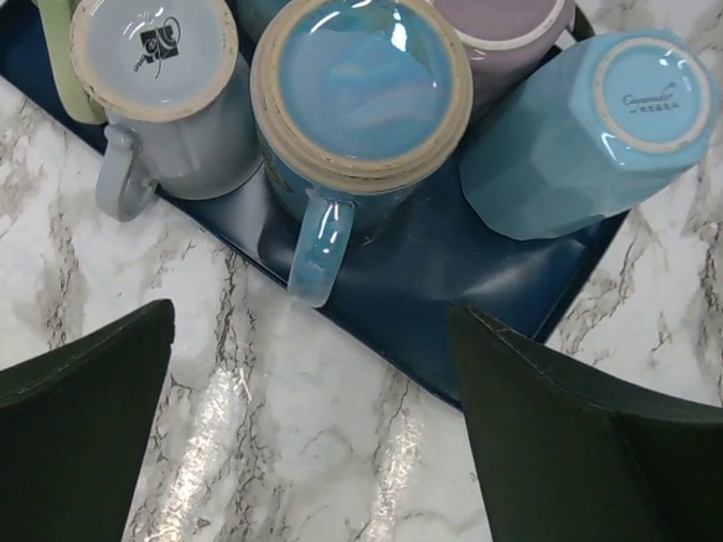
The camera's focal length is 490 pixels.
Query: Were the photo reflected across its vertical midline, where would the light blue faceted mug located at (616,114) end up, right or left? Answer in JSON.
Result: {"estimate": "left"}
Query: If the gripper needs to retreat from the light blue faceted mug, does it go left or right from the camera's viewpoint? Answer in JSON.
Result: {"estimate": "left"}
